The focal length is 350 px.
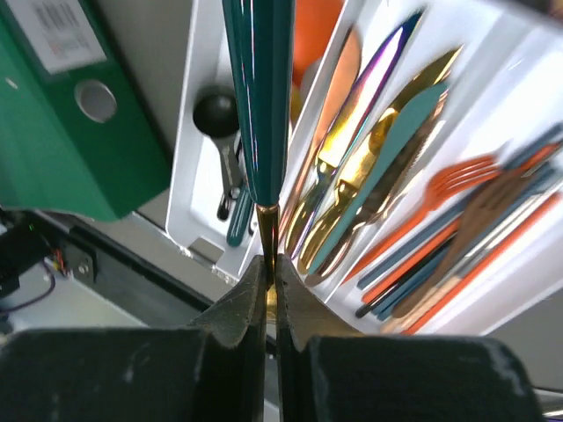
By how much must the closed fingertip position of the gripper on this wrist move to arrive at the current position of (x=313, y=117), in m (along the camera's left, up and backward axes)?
(-0.026, 0.086, -0.085)

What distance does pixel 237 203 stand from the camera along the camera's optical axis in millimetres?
299

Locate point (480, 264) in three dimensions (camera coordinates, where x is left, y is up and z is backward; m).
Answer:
(-0.144, -0.036, -0.247)

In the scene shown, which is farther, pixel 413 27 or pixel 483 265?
pixel 483 265

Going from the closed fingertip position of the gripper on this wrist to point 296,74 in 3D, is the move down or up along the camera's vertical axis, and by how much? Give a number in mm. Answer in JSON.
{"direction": "up", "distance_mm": 106}

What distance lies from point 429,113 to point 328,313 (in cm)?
16.5

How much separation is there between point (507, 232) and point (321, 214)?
129 mm

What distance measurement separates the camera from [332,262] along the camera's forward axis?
0.981 feet

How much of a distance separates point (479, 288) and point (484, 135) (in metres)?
0.125

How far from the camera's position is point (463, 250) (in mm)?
239

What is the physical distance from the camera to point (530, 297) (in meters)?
0.215

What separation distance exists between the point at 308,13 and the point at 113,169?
0.183 metres

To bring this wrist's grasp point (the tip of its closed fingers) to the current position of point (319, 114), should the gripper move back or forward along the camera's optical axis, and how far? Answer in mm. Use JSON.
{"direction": "forward", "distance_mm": 86}

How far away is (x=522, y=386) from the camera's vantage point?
0.102 feet

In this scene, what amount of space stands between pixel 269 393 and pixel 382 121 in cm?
17.3

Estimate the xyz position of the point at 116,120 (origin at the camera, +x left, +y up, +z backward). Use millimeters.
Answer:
(129, 74, -268)

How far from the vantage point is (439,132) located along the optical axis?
21.0cm

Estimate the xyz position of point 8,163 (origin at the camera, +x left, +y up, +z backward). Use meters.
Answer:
(0.271, 0.051, -0.338)

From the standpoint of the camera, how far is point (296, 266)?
32.2 cm

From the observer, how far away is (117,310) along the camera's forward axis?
1.809ft

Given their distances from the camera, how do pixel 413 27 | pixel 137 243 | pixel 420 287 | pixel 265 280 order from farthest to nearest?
1. pixel 137 243
2. pixel 420 287
3. pixel 413 27
4. pixel 265 280

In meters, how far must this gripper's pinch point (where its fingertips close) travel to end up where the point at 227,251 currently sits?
0.194

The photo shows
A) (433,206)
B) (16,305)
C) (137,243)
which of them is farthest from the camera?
(16,305)

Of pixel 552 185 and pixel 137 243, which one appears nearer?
pixel 552 185

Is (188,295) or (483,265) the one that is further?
(188,295)

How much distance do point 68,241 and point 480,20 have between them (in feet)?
1.721

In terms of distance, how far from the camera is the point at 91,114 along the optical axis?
25.3 centimetres
